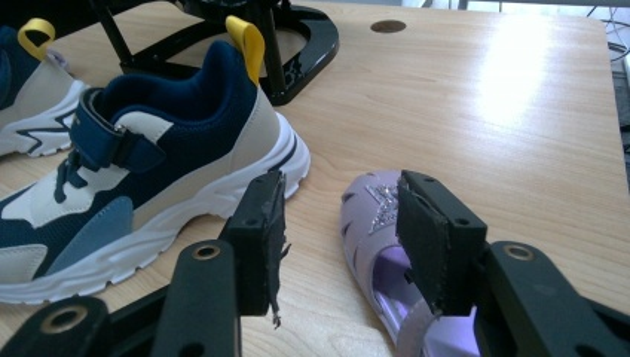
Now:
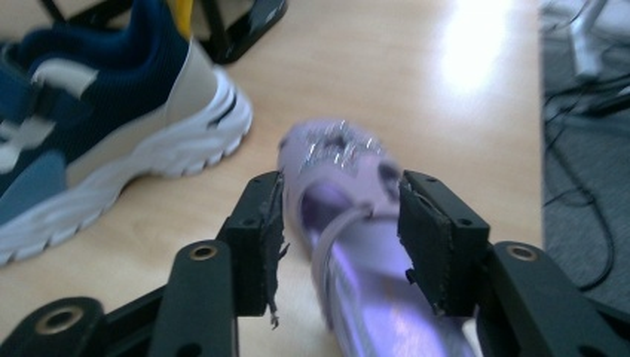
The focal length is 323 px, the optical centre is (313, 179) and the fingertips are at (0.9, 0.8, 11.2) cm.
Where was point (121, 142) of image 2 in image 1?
[185, 186]
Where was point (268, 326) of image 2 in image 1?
out of view
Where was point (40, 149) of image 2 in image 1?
[113, 192]
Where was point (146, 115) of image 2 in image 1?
[212, 161]
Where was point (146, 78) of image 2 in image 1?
[217, 126]
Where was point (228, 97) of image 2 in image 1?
[288, 143]
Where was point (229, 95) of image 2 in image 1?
[290, 142]
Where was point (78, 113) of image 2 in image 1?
[151, 161]
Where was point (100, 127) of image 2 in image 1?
[169, 173]
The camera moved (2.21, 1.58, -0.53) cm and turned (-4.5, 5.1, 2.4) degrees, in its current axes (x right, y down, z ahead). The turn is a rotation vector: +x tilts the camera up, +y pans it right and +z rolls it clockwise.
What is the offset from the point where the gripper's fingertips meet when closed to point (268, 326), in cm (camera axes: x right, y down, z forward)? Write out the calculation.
In image 1: out of view, so can't triangulate
Estimated depth: about 16.3 cm
Right of the camera = (x - centre x) * depth / focal length = (268 - 313) * 16.3 / 323 = -2.3 cm
Down from the camera = (y - centre y) * depth / focal length = (326 - 179) * 16.3 / 323 = 7.4 cm
From the fingertips = (right, down, depth) - fingertips = (-2.3, 7.4, 16.3) - (0.9, 0.8, 11.2) = (-3.2, 6.6, 5.1) cm
Between the fingers? no
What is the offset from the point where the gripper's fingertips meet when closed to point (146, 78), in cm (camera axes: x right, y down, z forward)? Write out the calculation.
In image 1: (217, 126)
Lens distortion: small
Corrected for the turn = (217, 126) rotated by (4.5, -5.1, -2.4) degrees = (180, 102)
Parallax in x = 180 - 146 = 34 px
Pixels from centre = 180 - 313 = -133 px
Depth = (focal length * move right - pixels from centre * move ahead) / parallax = (323 * 2.21 - (-133) * (-0.53)) / 34 = (713.83 - 70.49) / 34 = 643.34 / 34 = 18.9 cm
Right of the camera: about -9.9 cm
Down from the camera: about -6.0 cm
From the fingertips = (right, down, depth) - fingertips = (-9.9, -6.0, 18.9) - (0.9, 0.8, 11.2) = (-10.8, -6.8, 7.7) cm
Between the fingers? no
